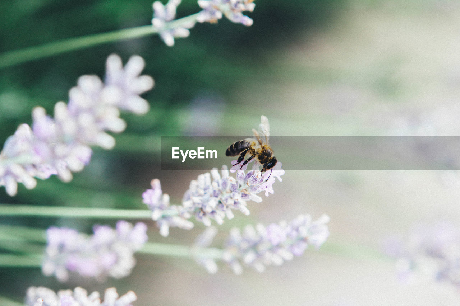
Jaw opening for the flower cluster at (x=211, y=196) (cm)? about 1.2 centimetres
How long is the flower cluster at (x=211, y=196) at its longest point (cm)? about 3.1 centimetres
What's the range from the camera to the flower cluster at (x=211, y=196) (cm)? about 10.0 centimetres
